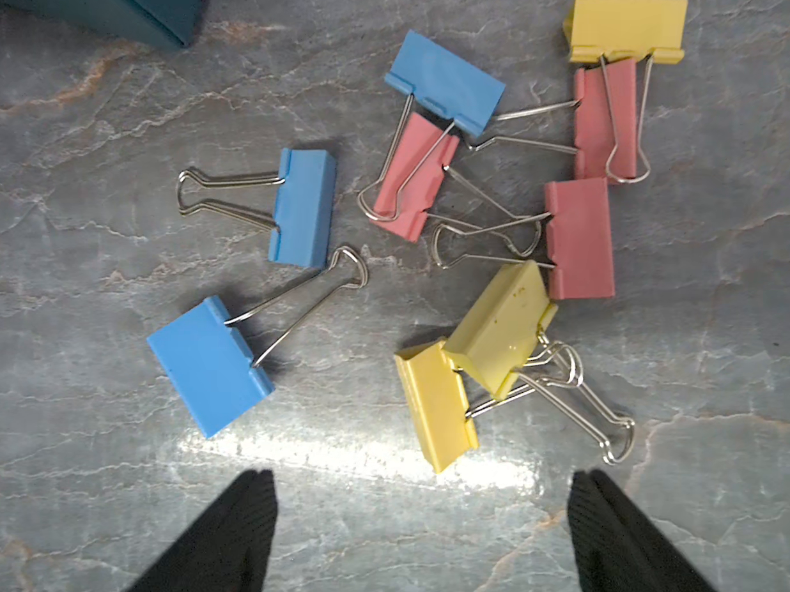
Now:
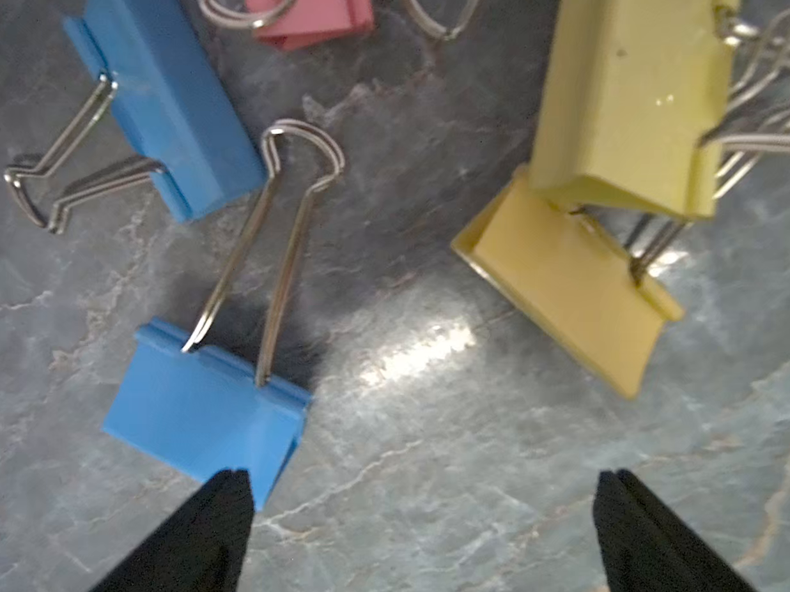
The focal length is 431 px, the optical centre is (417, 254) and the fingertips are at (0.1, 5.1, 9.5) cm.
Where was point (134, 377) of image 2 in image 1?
[186, 321]
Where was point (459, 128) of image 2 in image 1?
[425, 303]
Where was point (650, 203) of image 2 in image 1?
[486, 384]
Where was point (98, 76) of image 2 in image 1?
[279, 174]
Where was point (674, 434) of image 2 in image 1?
[448, 520]
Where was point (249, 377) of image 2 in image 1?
[250, 358]
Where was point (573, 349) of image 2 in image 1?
[424, 440]
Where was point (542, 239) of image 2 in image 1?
[436, 375]
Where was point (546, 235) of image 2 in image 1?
[439, 374]
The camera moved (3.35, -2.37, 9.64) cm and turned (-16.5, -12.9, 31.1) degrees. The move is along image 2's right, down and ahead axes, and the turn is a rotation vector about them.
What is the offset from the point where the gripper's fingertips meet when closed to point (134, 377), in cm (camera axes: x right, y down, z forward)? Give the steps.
Match in image 1: (186, 321)
Lens distortion: small
Corrected for the turn = (186, 321) rotated by (16.5, 12.9, -31.1) degrees = (329, 275)
Shift in x = 329 - 134 = 195 px
Pixels from centre = 329 - 417 = -88 px
Depth = (focal length * move right - pixels from centre * move ahead) / shift = (431 * 3.35 - (-88) * 9.64) / 195 = (1443.85 - (-848.32)) / 195 = 2292.17 / 195 = 11.8 cm
Right of the camera: about -7.8 cm
Down from the camera: about 3.1 cm
Offset = (right, down, depth) - fingertips = (-7.8, 3.1, 11.8) - (0.1, 5.1, 9.5) = (-7.9, -2.0, 2.3) cm
Would closing now pinch that exact spot? no
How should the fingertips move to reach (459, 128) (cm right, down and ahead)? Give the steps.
Match in image 1: (425, 303)
Lens distortion: small
Corrected for the turn = (425, 303) rotated by (16.5, 12.9, -31.1) degrees = (512, 144)
Shift in x = 512 - 459 = 53 px
Pixels from centre = 512 - 417 = 95 px
Depth = (focal length * move right - pixels from centre * move ahead) / shift = (431 * 3.35 - 95 * 9.64) / 53 = (1443.85 - 915.8) / 53 = 528.05 / 53 = 10.0 cm
Right of the camera: about 1.0 cm
Down from the camera: about -2.7 cm
Offset = (right, down, depth) - fingertips = (1.0, -2.7, 10.0) - (0.1, 5.1, 9.5) = (0.9, -7.8, 0.5) cm
Would closing now pinch that exact spot? no
